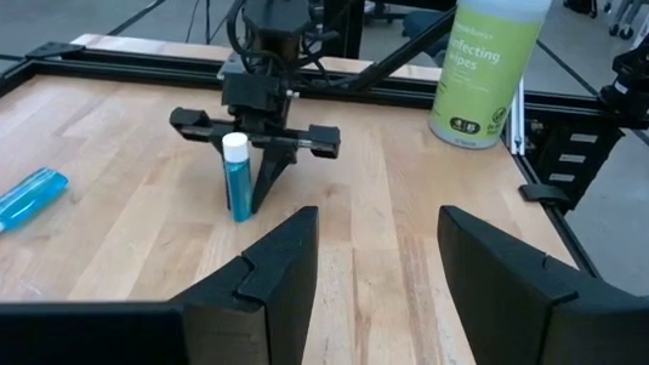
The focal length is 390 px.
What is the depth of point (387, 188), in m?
0.48
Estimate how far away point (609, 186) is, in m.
2.06
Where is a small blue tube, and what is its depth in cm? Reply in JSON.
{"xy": [234, 140], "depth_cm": 36.3}
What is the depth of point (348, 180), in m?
0.48
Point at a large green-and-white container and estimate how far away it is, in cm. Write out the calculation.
Position in the image: (504, 3)
Edge pixels: (448, 48), (521, 73)
Size in pixels = sqrt((521 - 448)^2 + (73 - 48)^2) = 77 px
True size ≈ 9.9 cm
Depth = focal length * true size / size in pixels = 390 * 9.9 / 77 = 50.1 cm
